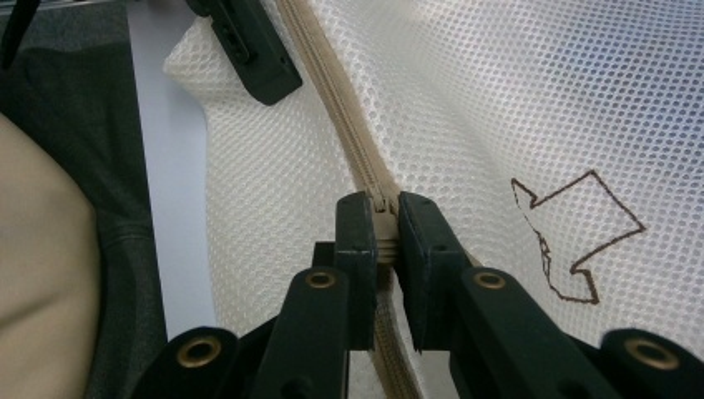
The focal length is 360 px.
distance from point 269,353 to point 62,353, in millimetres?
Approx. 206 millimetres.
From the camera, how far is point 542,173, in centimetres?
Approx. 17 centimetres.
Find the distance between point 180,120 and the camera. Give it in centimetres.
Approx. 17 centimetres.
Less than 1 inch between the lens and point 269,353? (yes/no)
No.
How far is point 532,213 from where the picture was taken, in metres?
Approx. 0.16 metres.
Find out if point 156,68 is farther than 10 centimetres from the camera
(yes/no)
Yes.
